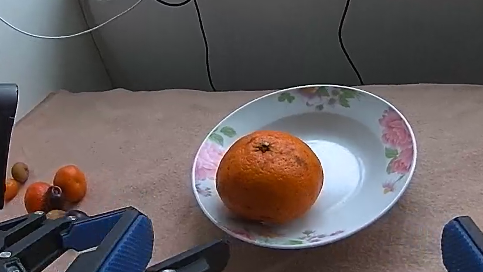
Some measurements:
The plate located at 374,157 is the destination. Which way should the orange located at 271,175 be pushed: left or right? right
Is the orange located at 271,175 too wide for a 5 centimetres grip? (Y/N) Y
